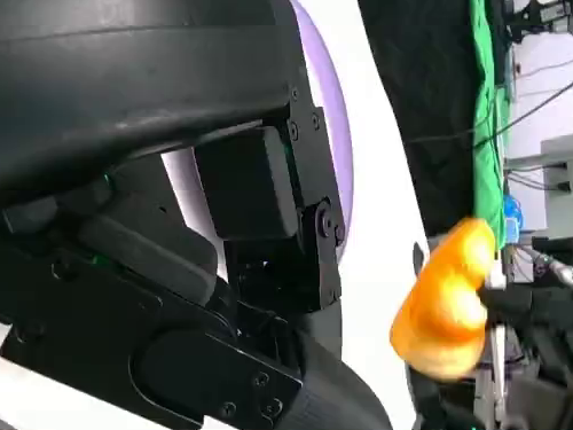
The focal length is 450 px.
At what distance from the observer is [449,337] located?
24.4 centimetres

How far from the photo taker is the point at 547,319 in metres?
0.239

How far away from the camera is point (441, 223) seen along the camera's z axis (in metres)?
1.001

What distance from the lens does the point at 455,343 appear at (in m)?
0.245
